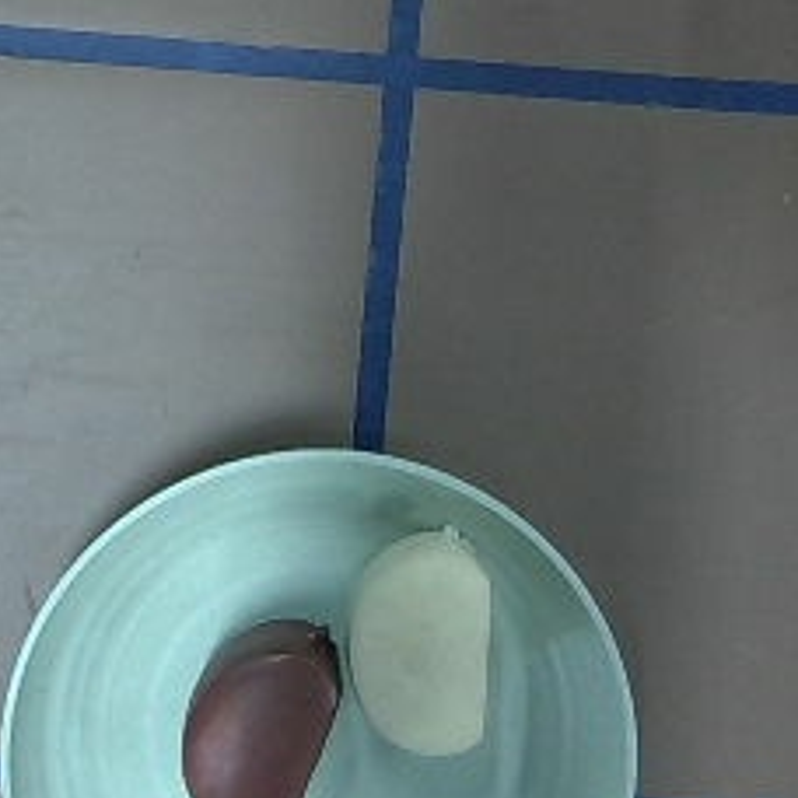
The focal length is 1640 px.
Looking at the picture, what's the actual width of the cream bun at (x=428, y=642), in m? 0.045 meters or so.
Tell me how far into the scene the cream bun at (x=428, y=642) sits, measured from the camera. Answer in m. 0.506 meters or so.
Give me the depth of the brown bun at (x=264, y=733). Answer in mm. It's about 491 millimeters away.
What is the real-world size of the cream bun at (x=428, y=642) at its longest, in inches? Estimated 2.7 inches.
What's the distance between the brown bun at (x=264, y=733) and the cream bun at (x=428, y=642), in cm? Straight line: 5.8 centimeters.
